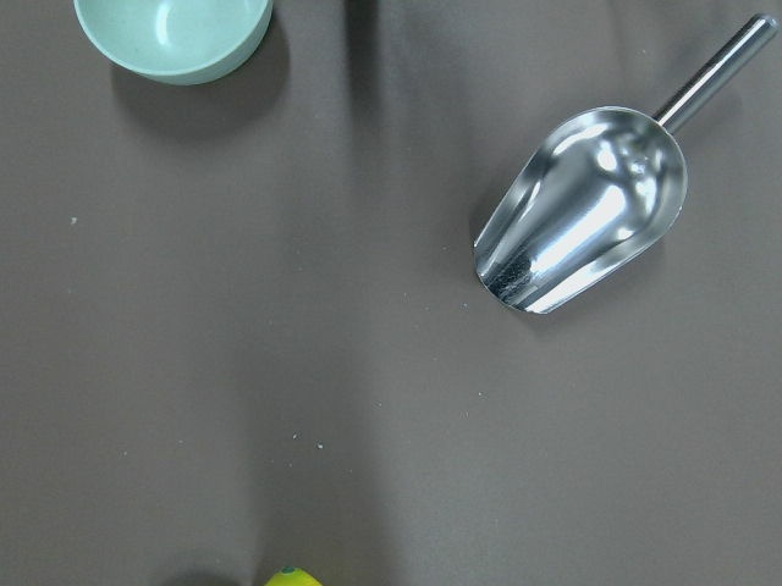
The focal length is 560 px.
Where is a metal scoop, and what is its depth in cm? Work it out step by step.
Pixel: (599, 194)
Edges: (599, 108), (674, 219)
Apparent size = √((674 − 599)² + (219 − 108)²) = 134 px
True size ≈ 8.7 cm
Distance from the camera = focal length × true size / apparent size = 560 × 8.7 / 134 = 36.4 cm
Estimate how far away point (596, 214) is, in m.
0.376
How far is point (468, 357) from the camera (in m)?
0.397
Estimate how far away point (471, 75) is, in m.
0.411
